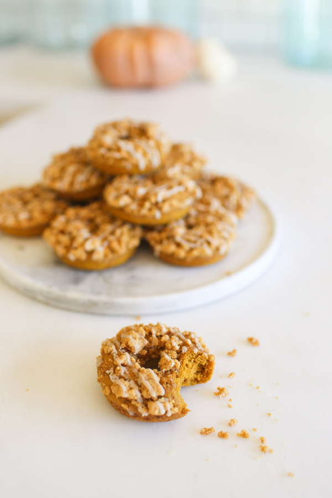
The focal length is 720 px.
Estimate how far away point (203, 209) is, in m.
0.631
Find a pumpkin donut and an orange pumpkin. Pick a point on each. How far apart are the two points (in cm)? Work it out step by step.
Pumpkin donut: pixel (152, 380), depth ≈ 49.4 cm
Orange pumpkin: pixel (143, 57), depth ≈ 94.3 cm
Gap across the image ≈ 34.3 cm
Depth gap = 94.3 - 49.4 = 44.9 cm
Total distance = sqrt(gap across the image^2 + depth gap^2) = sqrt(34.3^2 + 44.9^2) = 56.5 cm
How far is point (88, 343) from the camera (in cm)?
54.4
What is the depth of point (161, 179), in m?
0.610
